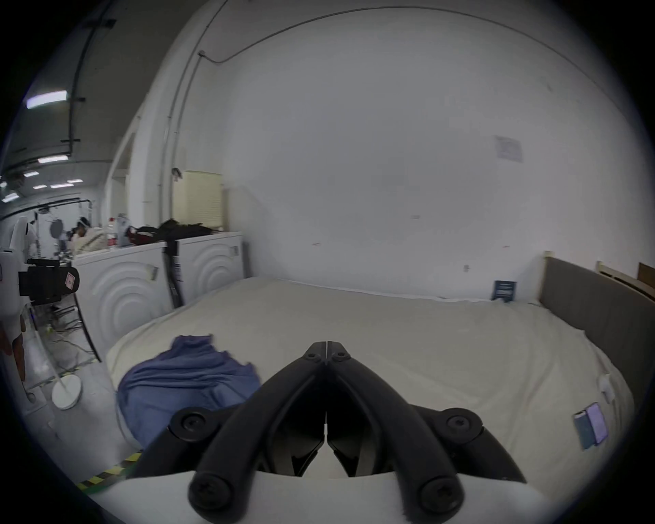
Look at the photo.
Does the point at (272, 352) sit beyond the 100 centimeters mark from the camera?
no
In this picture, how far from the camera is the point at (418, 227)?
about 105.7 centimeters
Of the point at (236, 202) and the point at (191, 172), which lies nearer to the camera?
the point at (191, 172)
Am I right that the point at (267, 286) is closer to the camera than the point at (214, 376), or not?
no
The point at (241, 319) — depth?
about 75.5 centimeters
Give the 3D distance separating the point at (272, 352) and the point at (241, 319).
about 28.0 centimeters
